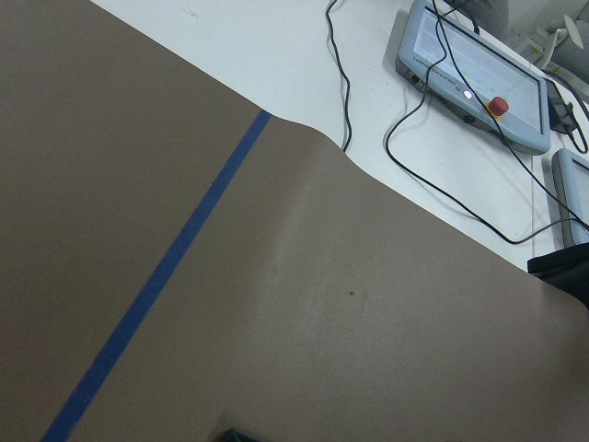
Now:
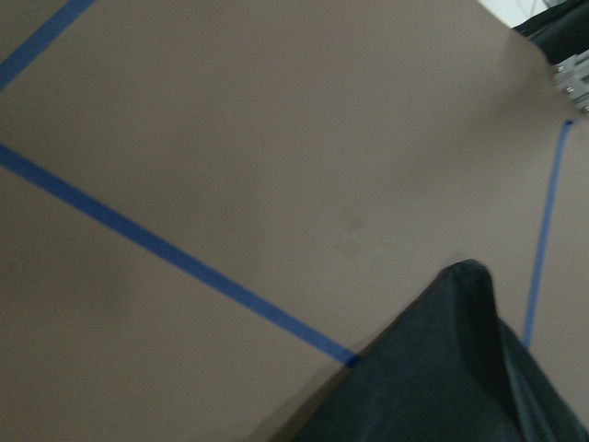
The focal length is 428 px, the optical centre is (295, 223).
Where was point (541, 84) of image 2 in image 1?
[584, 345]
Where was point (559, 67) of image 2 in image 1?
out of view
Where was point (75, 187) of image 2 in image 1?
out of view
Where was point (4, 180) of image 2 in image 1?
out of view
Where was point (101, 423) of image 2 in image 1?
out of view
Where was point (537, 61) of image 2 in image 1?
[571, 315]
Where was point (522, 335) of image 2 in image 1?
out of view
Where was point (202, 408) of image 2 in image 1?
out of view
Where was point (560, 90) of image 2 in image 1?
out of view
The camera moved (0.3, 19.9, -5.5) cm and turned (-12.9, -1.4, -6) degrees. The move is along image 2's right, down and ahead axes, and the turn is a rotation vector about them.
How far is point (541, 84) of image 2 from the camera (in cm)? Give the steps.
Same point in image 1: (584, 345)
Lens distortion: small
Without the rotation = (584, 345) rotated by (12.9, 1.4, 6) degrees = (577, 276)
Shift in y = 276 − 84 = 192 px
Pixels from centre = 276 − 223 = 53 px
Depth = (focal length × move down − pixels from centre × move ahead) / shift = (428 × 19.9 − 53 × (-5.5)) / 192 = (8517.2 − (-291.5)) / 192 = 8808.7 / 192 = 45.9 cm
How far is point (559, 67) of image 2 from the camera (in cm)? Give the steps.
Same point in image 1: out of view, so can't triangulate
Depth by eye ≈ 45.8 cm
